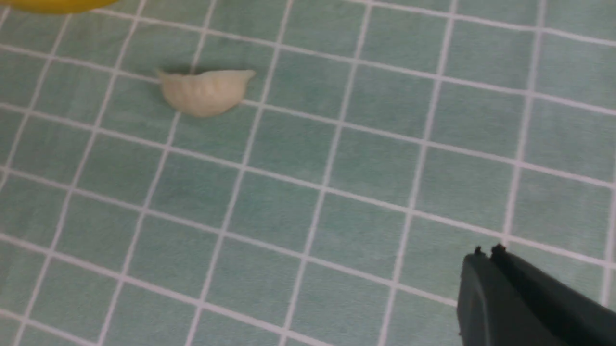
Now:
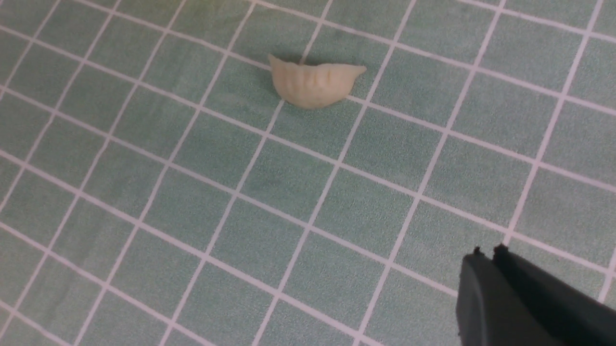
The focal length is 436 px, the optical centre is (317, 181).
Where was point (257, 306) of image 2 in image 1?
[181, 318]
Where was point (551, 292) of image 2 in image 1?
on the gripper
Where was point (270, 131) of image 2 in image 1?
[171, 144]
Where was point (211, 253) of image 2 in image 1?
[127, 273]
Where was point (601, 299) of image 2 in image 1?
hidden
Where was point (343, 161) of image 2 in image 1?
[248, 164]
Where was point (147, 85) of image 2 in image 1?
[39, 113]
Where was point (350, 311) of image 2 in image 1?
[273, 309]
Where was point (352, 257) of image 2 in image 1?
[267, 256]
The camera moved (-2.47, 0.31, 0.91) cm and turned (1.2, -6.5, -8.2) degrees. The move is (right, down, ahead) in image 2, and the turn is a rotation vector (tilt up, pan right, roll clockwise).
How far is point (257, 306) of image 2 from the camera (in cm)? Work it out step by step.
Match in image 1: (181, 318)
Lens distortion: small
With the camera's turn undone = (181, 318) rotated by (-1.2, 6.5, 8.2) degrees = (215, 307)
Parallax in x = 215 - 257 = -42 px
Pixels from centre = 215 - 317 = -102 px
Depth = (focal length * move right - pixels from centre * move ahead) / parallax = (436 * (-2.47) - (-102) * 0.91) / (-42) = (-1076.92 - (-92.82)) / (-42) = -984.1 / (-42) = 23.4 cm
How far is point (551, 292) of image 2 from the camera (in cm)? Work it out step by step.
Match in image 1: it moves with the camera, so can't triangulate
Estimated depth: about 9.0 cm
